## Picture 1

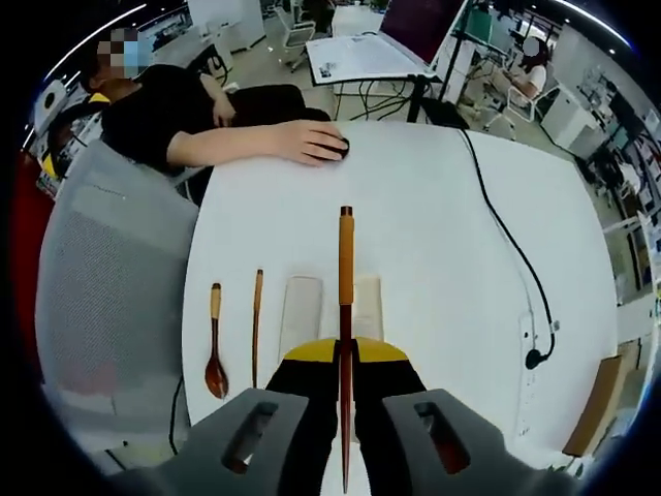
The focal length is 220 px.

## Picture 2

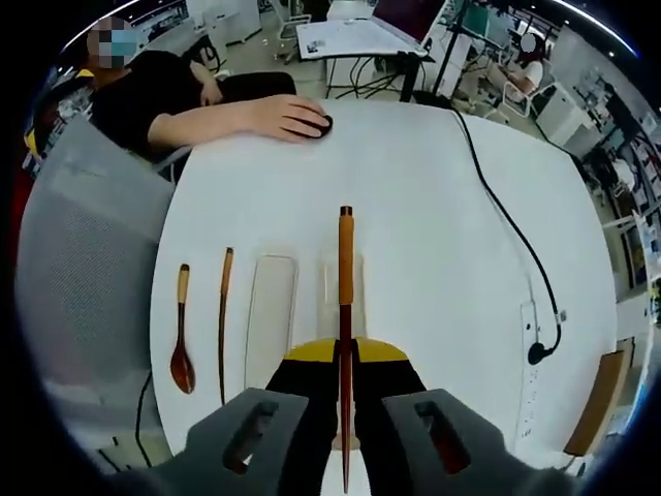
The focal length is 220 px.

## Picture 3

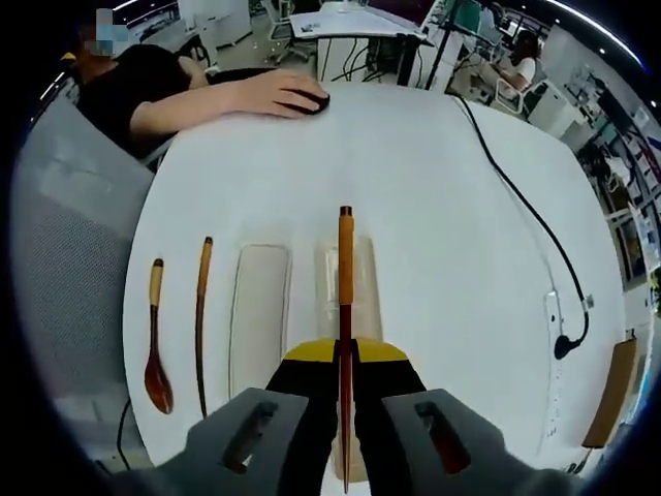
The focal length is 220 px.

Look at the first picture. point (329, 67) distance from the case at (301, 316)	0.488 m
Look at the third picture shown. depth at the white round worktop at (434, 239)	0.223 m
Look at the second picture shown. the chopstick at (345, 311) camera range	0.127 m
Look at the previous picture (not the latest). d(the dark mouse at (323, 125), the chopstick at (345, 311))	0.312 m
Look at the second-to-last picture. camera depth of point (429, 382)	0.208 m
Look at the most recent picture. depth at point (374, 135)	0.284 m
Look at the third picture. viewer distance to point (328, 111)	0.306 m
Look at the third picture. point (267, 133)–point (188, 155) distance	0.135 m
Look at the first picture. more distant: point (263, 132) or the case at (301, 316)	point (263, 132)
